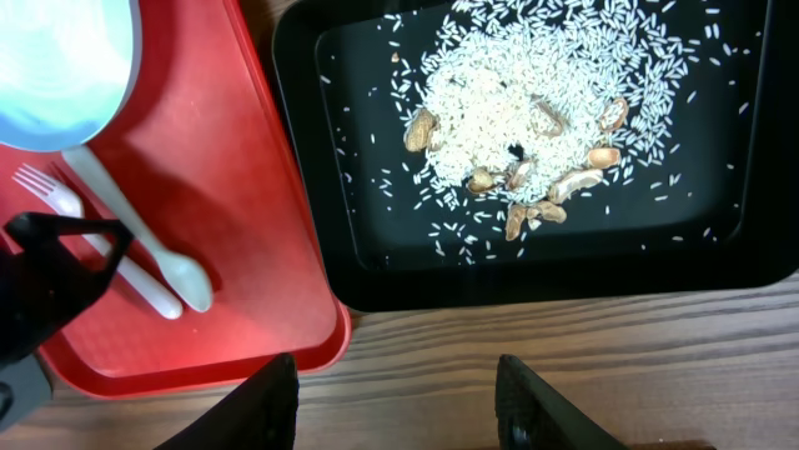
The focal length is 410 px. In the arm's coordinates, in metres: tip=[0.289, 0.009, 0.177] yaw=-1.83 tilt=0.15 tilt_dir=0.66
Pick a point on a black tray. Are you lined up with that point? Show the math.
Black tray: pixel (587, 260)
Where the gripper would land: (431, 186)
Gap right in the image ≈ 0.104 m
Gap up in the image ≈ -0.046 m
Image right, in the arm's axes = (cos(yaw), sin(yaw)) = (cos(-1.83), sin(-1.83)) = (-0.256, -0.967)
Image up, in the arm's axes = (-sin(yaw), cos(yaw)) = (0.967, -0.256)
Move = gap right × image right + gap up × image up = 0.104 × (-0.256, -0.967) + (-0.046) × (0.967, -0.256) = (-0.071, -0.089) m
Target = tip + move = (0.289, 0.009) + (-0.071, -0.089) = (0.218, -0.080) m
Length of the move = √((-0.071)² + (-0.089)²) = 0.114 m
Lined up (within 0.02 m)? 0.114 ≥ 0.02, so no
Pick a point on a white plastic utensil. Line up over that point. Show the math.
White plastic utensil: pixel (184, 274)
Where the gripper would land: (431, 186)
Gap right in the image ≈ -0.189 m
Gap up in the image ≈ -0.076 m
Image right, in the arm's axes = (cos(yaw), sin(yaw)) = (cos(-1.83), sin(-1.83)) = (-0.256, -0.967)
Image up, in the arm's axes = (-sin(yaw), cos(yaw)) = (0.967, -0.256)
Move = gap right × image right + gap up × image up = -0.189 × (-0.256, -0.967) + (-0.076) × (0.967, -0.256) = (-0.025, 0.202) m
Target = tip + move = (0.289, 0.009) + (-0.025, 0.202) = (0.264, 0.211) m
Length of the move = √((-0.025)² + 0.202²) = 0.204 m
Lined up before moving (within 0.02 m)? 0.204 ≥ 0.02, so no
